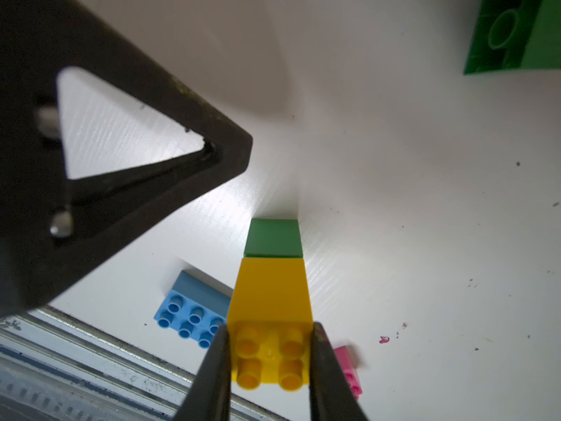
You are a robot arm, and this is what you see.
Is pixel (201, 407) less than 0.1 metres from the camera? yes
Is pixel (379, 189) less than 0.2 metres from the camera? yes
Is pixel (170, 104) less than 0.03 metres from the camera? no
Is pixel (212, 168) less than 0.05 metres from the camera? no
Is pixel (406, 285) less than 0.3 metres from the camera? yes
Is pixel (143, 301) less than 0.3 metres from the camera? yes
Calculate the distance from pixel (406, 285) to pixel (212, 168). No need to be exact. 0.17 metres
